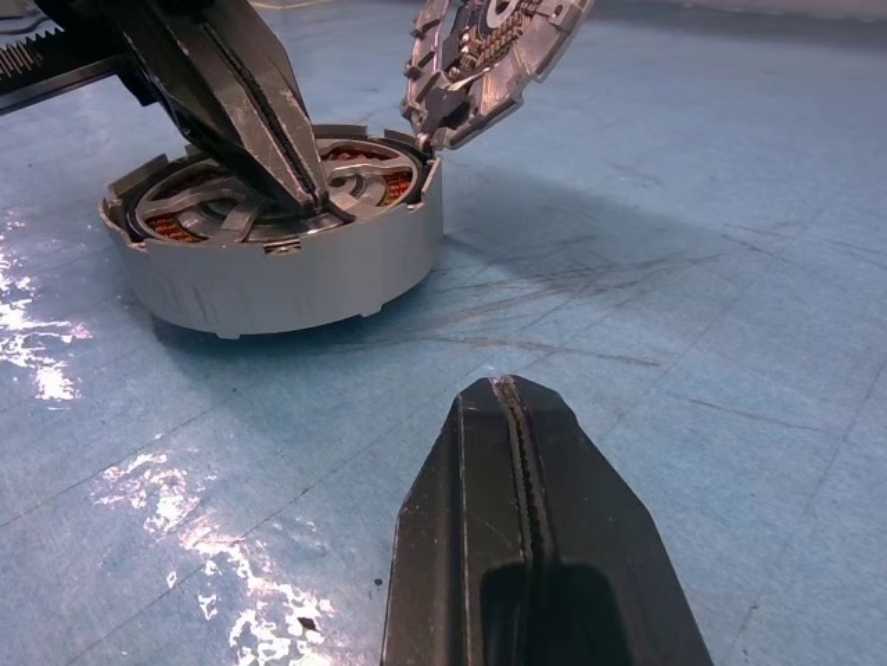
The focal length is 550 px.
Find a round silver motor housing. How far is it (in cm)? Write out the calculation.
Location: (229, 287)
Edges: (118, 248), (437, 246)
Size in pixels = sqrt((437 - 118)^2 + (248 - 246)^2) = 319 px
True size ≈ 8.0 cm
Distance from the camera = focal length * true size / size in pixels = 550 * 8.0 / 319 = 13.8 cm
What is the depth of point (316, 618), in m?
0.089
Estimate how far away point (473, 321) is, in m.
0.151
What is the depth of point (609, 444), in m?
0.115
